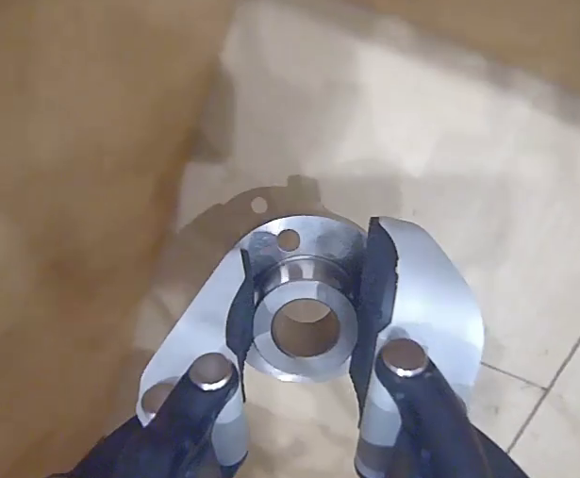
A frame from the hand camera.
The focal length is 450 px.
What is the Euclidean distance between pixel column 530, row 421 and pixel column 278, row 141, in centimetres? 15.8
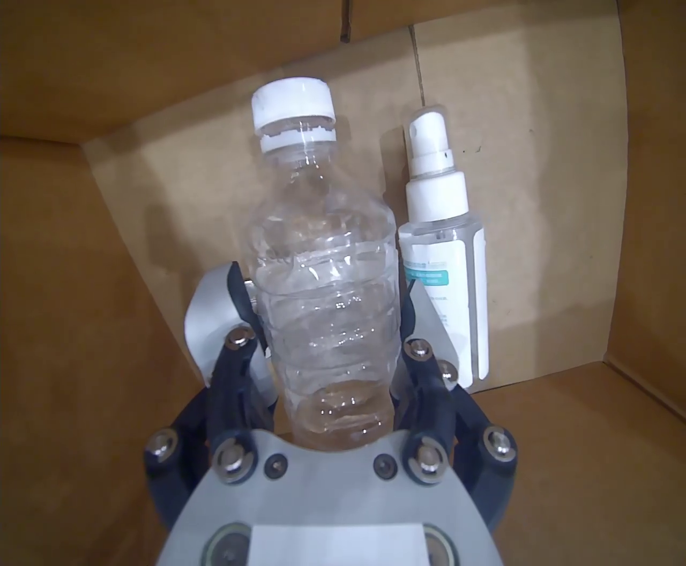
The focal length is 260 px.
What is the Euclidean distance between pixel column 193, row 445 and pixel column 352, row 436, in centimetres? 6.2
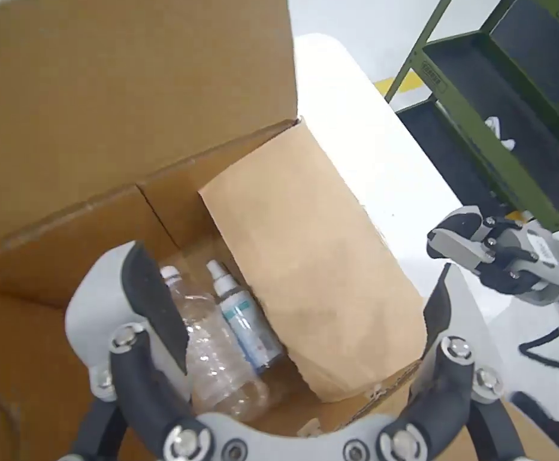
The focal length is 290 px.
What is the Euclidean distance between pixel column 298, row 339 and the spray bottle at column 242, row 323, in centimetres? 9.3
